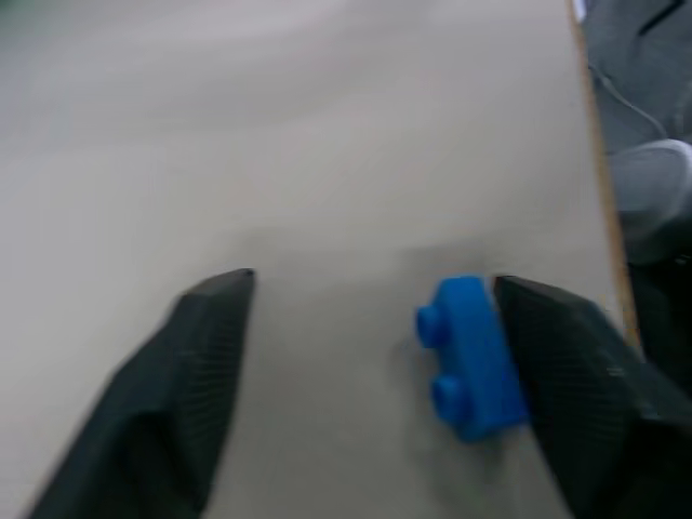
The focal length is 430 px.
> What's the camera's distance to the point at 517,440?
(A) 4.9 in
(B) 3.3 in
B
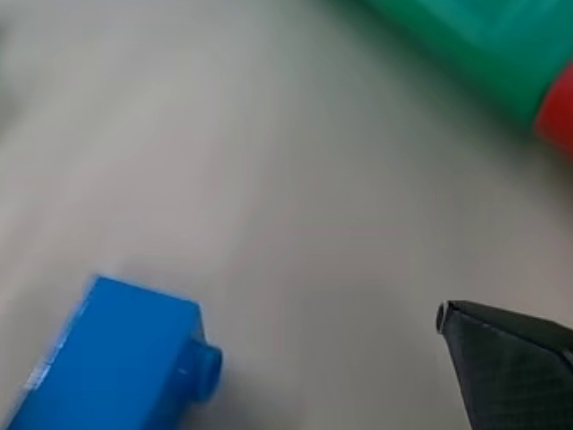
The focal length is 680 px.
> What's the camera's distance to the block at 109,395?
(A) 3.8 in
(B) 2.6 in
A
